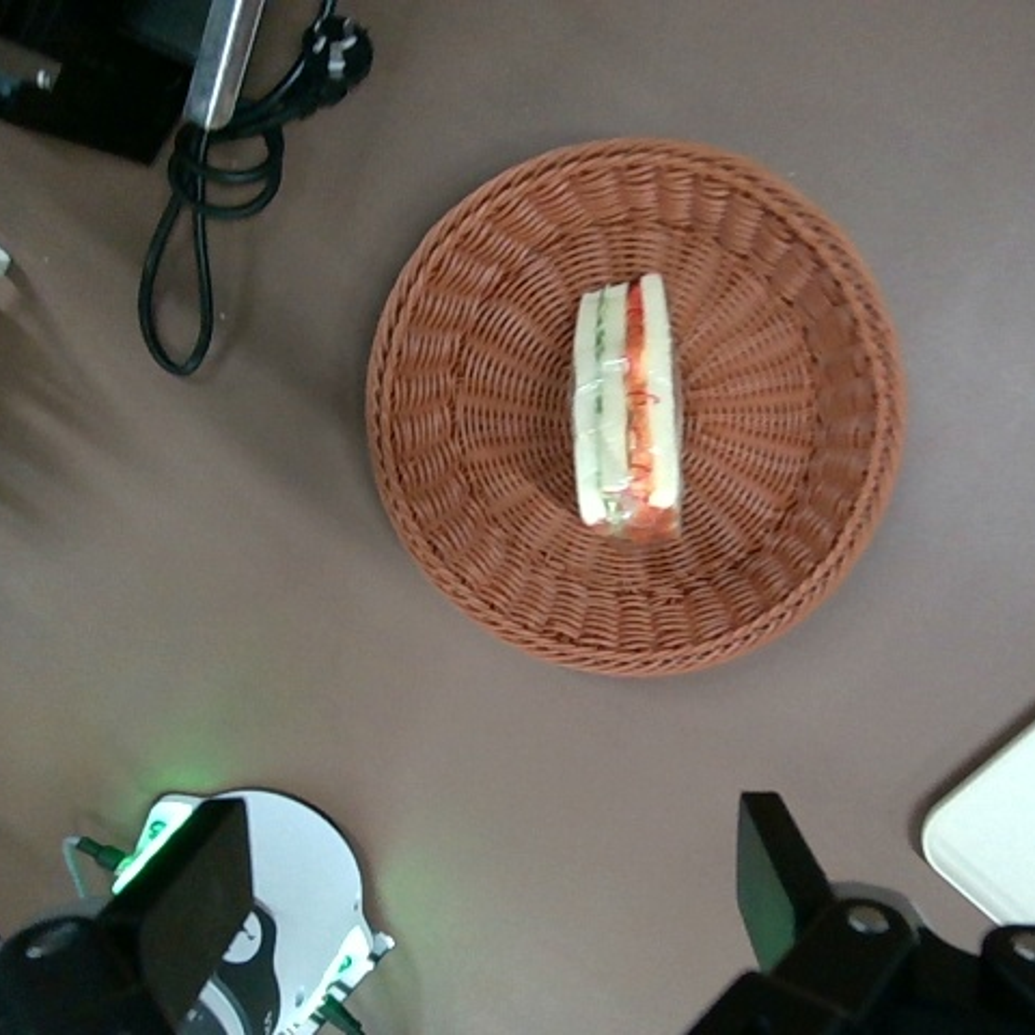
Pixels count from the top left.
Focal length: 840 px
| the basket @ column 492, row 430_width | 11.5 inches |
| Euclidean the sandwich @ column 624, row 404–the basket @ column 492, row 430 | 4.6 inches |
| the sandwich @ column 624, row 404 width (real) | 2.1 inches |
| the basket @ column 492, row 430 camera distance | 20.0 inches |
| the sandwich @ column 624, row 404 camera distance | 16.5 inches |
